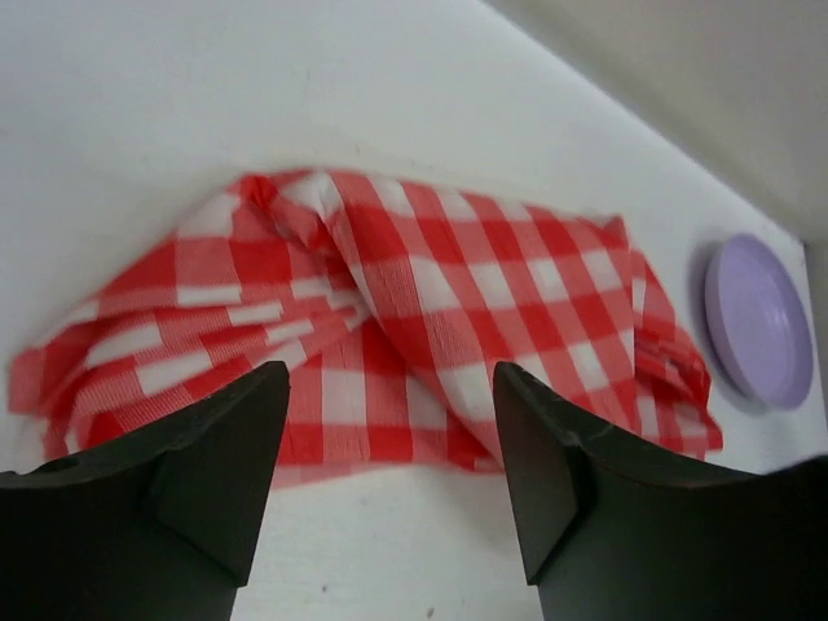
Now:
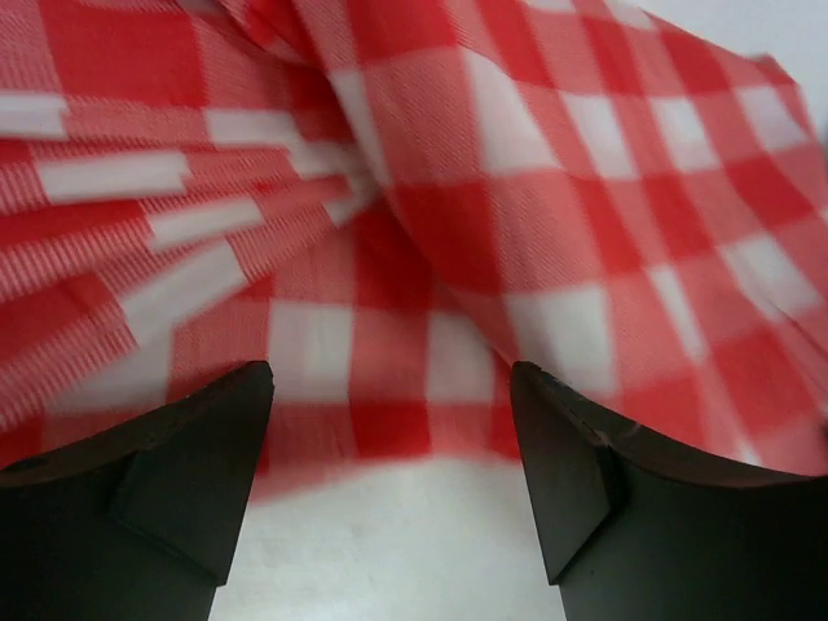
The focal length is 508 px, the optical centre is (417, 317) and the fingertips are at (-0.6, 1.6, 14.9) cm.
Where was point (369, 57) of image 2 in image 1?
[366, 260]
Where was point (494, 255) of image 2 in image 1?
[430, 350]
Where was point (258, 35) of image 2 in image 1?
[313, 248]
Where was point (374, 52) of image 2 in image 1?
[368, 258]
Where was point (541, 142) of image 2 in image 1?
[451, 294]
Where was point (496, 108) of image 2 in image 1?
[427, 280]
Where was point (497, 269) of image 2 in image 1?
[432, 357]
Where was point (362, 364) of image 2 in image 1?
[372, 404]
